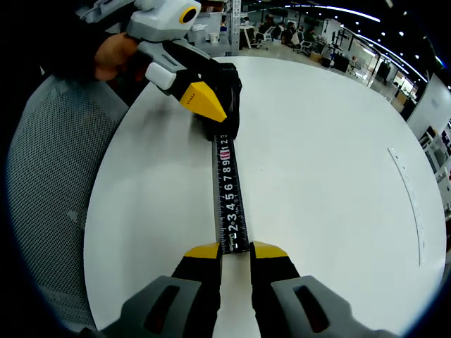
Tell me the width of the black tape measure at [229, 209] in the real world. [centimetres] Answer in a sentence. The true width of the black tape measure at [229, 209] is 2.3 cm.
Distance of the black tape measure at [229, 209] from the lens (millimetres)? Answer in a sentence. The distance from the camera to the black tape measure at [229, 209] is 131 mm.
